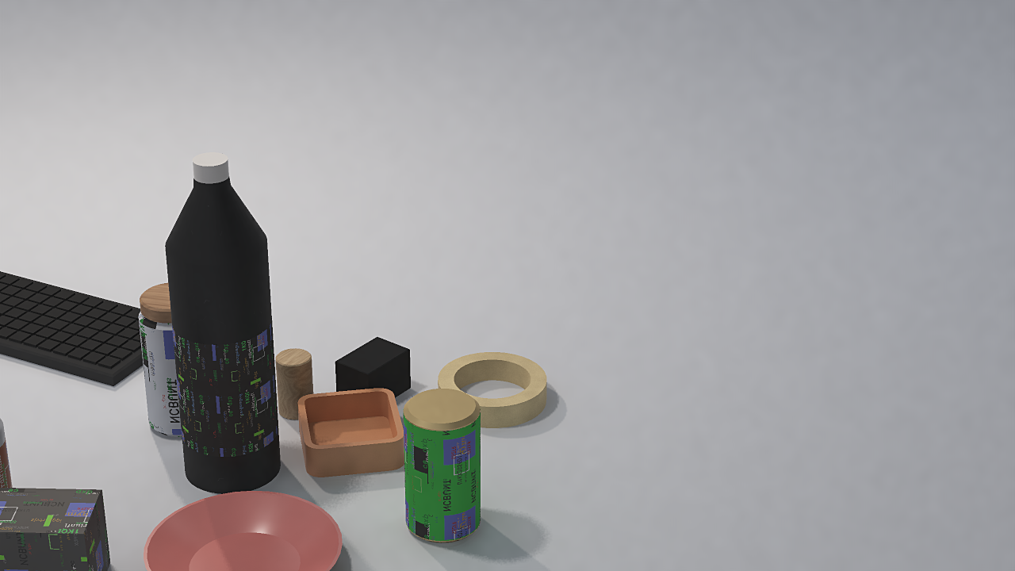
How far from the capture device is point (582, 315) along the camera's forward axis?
6.464 feet

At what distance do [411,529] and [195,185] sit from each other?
0.351 m

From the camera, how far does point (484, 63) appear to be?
104.47 inches

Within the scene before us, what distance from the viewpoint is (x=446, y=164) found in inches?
91.66

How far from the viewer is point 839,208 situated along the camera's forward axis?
2.218m

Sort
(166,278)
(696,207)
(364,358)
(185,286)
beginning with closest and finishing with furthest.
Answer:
1. (185,286)
2. (364,358)
3. (166,278)
4. (696,207)

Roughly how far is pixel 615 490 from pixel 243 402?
0.347 metres

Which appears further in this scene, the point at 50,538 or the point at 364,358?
the point at 364,358

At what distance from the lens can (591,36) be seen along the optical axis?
275.9 cm

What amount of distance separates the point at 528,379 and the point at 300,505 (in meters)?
0.307

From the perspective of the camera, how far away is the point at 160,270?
81.01 inches

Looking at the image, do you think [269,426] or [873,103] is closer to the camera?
[269,426]

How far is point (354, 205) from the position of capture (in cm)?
221.6

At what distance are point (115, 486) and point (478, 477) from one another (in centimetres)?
34.3

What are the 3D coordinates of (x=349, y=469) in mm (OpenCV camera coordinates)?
(-146, 169, 1687)

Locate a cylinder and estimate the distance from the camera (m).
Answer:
[293,380], 1.754 m

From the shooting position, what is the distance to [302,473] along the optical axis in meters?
1.692

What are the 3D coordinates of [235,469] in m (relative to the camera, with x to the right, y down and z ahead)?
(-0.245, 0.166, 1.650)
